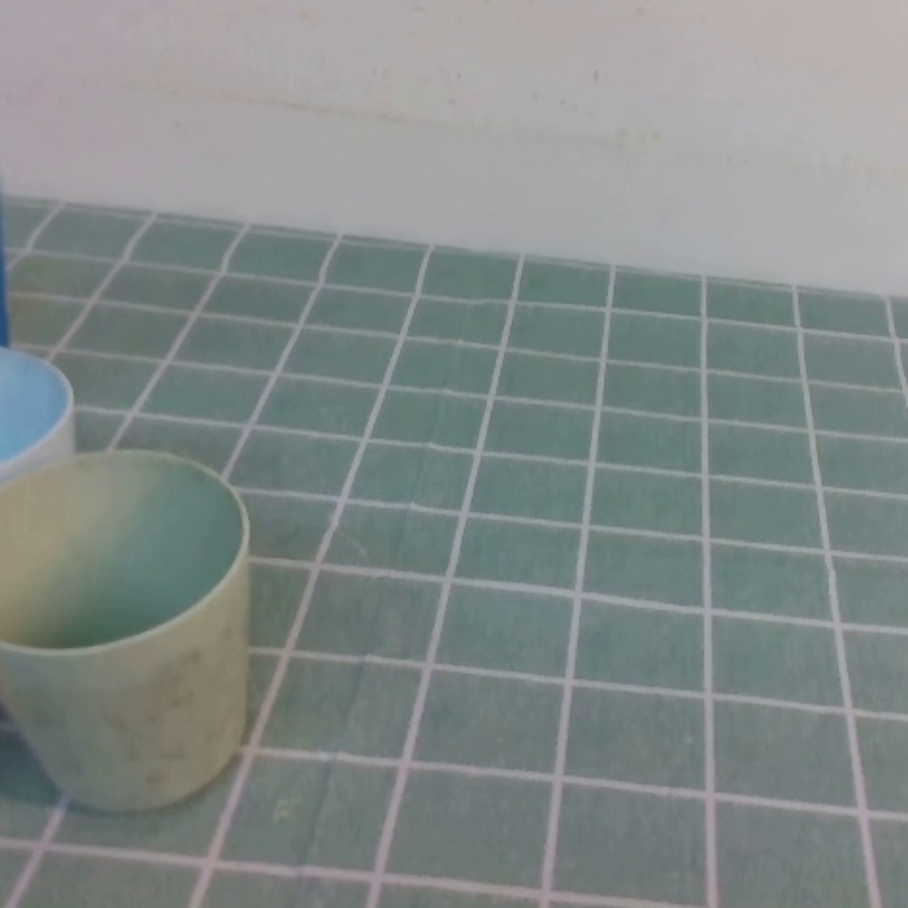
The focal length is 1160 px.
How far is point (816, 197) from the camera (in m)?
0.617
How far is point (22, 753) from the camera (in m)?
0.379
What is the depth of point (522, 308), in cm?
60.4
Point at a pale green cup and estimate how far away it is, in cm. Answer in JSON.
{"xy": [114, 624], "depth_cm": 37.9}
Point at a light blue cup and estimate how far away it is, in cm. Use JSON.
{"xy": [22, 412], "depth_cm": 39.2}
